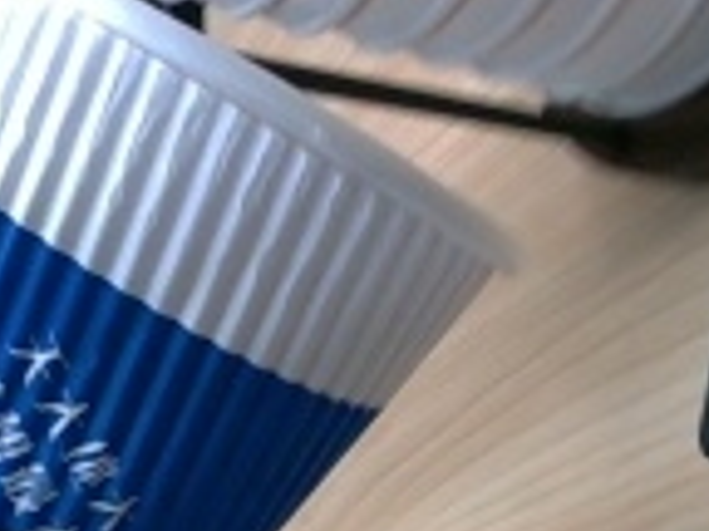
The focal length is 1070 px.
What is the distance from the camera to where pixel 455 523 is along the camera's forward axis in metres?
0.329

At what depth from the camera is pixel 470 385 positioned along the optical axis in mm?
334

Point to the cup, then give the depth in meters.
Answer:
[56, 390], 0.087 meters

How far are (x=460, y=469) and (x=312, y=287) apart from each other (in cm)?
25.1

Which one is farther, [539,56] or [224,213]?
[539,56]

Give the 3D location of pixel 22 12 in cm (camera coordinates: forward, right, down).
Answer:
(8.4, -2.7, -2.1)

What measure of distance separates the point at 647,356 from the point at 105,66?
0.212m

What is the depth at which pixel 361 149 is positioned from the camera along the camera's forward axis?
88mm

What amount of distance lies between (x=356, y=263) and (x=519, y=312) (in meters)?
0.233

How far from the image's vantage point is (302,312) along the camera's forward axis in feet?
0.299

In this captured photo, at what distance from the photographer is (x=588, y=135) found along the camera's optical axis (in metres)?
0.274

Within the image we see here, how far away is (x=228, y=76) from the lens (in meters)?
0.082

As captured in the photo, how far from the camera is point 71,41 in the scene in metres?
0.082

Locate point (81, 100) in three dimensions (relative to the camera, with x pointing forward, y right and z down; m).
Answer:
(0.083, -0.022, -0.013)

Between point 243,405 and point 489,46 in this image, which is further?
point 489,46

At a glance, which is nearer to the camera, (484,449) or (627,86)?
(627,86)

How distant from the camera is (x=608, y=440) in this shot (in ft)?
0.920

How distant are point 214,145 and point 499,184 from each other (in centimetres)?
26.0
